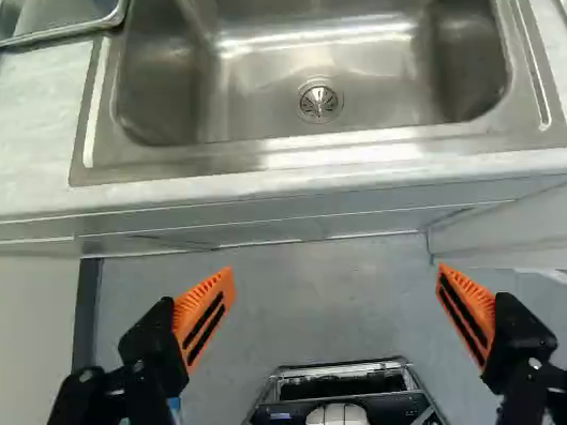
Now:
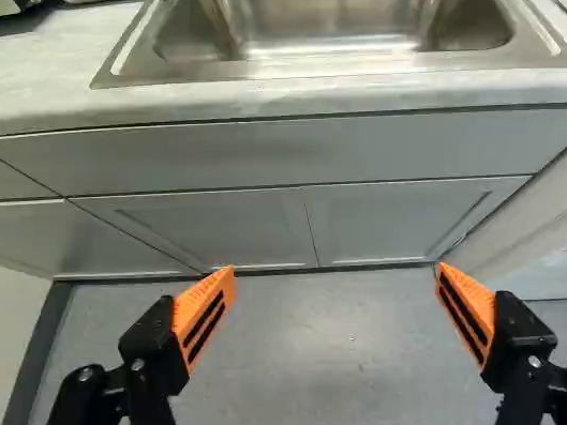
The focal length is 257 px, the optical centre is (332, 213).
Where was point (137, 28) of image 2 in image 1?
[95, 89]
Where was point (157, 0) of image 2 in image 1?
[105, 39]
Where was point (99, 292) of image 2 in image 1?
[124, 265]
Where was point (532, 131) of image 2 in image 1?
[512, 186]
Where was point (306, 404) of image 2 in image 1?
[312, 347]
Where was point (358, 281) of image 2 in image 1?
[355, 247]
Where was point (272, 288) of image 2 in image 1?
[277, 256]
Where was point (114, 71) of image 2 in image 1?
[86, 161]
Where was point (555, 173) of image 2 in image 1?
[536, 204]
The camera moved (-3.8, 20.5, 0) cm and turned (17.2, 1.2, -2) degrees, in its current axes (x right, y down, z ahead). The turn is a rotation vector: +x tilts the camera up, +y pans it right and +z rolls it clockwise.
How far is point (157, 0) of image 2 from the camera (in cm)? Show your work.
Match in image 1: (105, 39)
Lens distortion: too large to triangulate
Depth ≈ 41.1 cm
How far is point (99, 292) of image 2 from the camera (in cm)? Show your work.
Match in image 1: (124, 265)
Lens distortion: small
Without the rotation = (124, 265) rotated by (-17.2, -1.2, 2) degrees = (87, 346)
Parallax in y = 346 − 292 = 54 px
Pixels from centre = 346 − 213 = 133 px
Depth = (focal length × move down − pixels from centre × move ahead) ÷ parallax = (257 × 20.5 − 133 × 0) ÷ 54 = (5268.5 − 0) ÷ 54 = 5268.5 ÷ 54 = 97.6 cm
